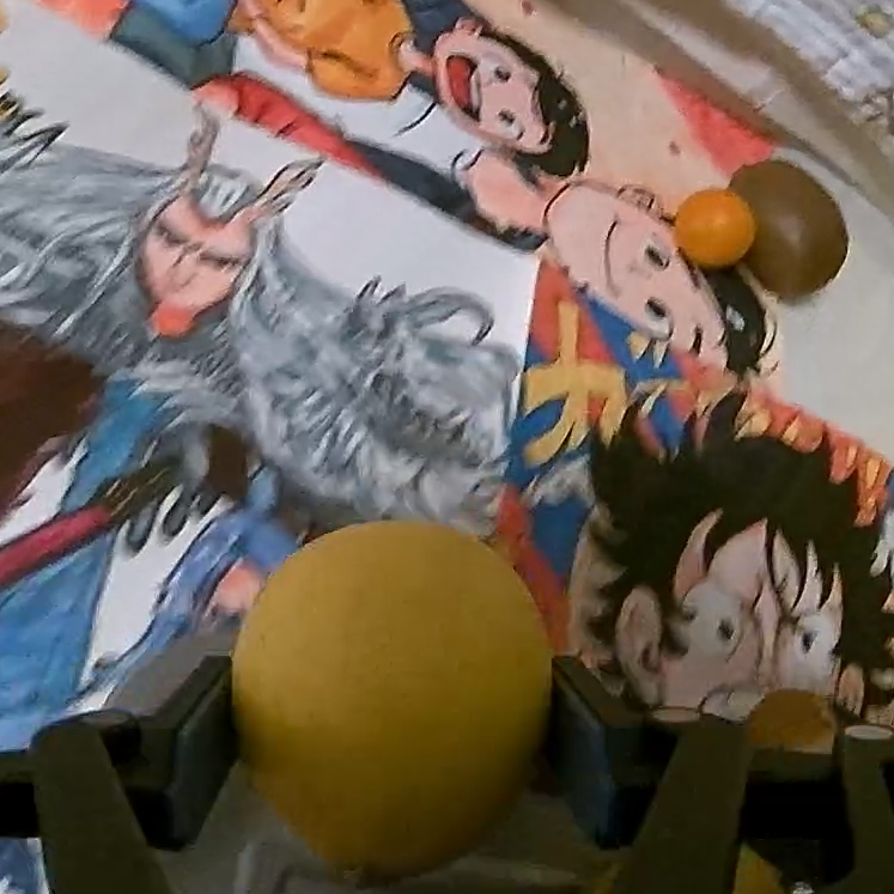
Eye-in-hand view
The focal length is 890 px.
[request] Tell me whether the orange fruit near (715, 227) is left or right of the large yellow round fruit near (391, 688) in the image.
[reply] right
[request] To reach the brown kiwi-like fruit near (796, 230), which way would the cartoon posters need to slide across the image, right or left?
[reply] right
[request] Is the large yellow round fruit near (391, 688) more than 12 cm in width?
[reply] no
